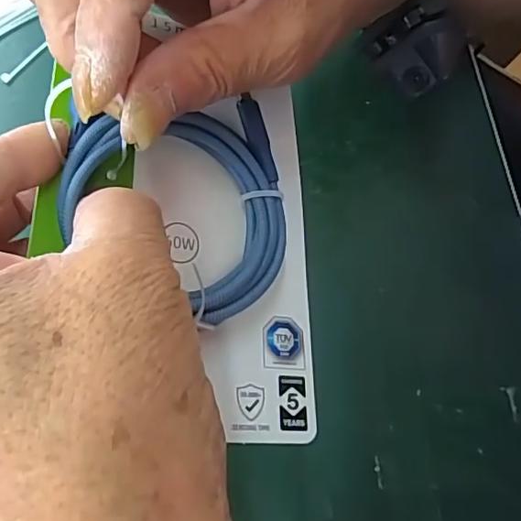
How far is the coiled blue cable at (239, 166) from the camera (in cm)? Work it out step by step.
Edge pixels: (55, 208), (284, 208)
Real span ≈ 7.5 cm
Span in pixels = 284 − 55 = 229 px
Focal length ≈ 530 px
Depth = focal length × real span ÷ span in pixels = 530 × 7.5 ÷ 229 = 17.4 cm
